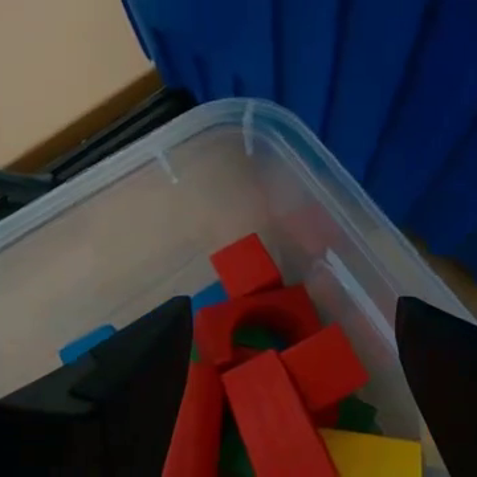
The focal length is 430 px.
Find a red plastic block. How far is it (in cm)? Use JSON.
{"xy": [285, 445], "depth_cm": 17.7}
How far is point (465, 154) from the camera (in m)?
0.176
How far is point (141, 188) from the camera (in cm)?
16.9
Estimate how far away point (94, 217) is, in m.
0.170
